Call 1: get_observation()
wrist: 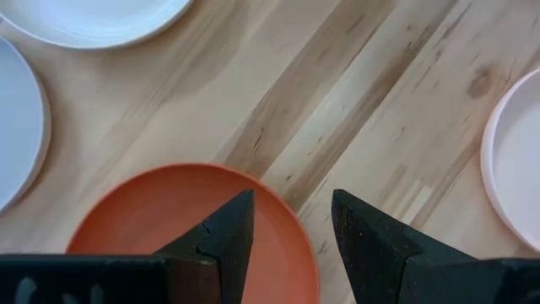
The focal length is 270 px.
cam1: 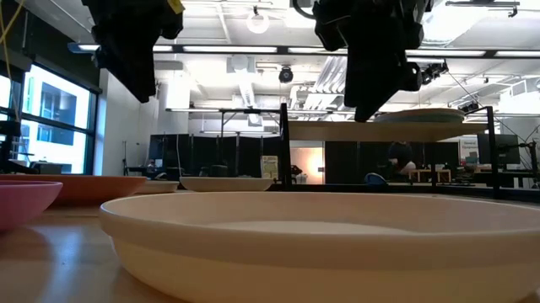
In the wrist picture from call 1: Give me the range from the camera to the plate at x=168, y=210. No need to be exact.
23 cm.

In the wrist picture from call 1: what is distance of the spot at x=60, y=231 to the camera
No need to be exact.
23 cm.

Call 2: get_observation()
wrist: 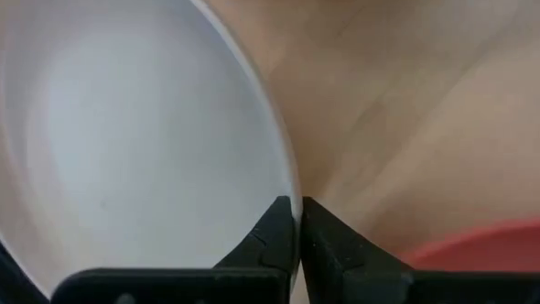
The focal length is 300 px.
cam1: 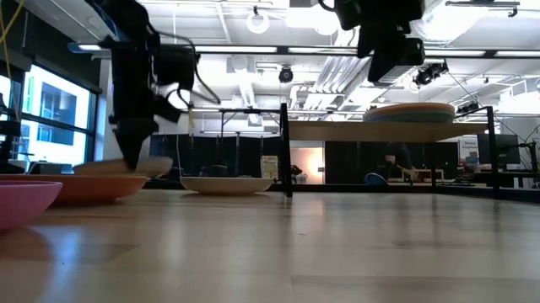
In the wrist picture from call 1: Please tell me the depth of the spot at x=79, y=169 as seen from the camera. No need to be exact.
24 cm.

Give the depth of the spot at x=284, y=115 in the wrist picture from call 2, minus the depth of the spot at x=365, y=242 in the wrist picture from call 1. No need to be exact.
7 cm.

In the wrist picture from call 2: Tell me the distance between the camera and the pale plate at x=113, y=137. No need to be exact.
16 cm.

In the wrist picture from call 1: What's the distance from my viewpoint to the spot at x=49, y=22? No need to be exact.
23 cm.

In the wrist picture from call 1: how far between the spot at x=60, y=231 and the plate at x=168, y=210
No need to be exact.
10 cm.

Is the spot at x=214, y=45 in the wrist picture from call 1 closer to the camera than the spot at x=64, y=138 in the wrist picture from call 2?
Nope.

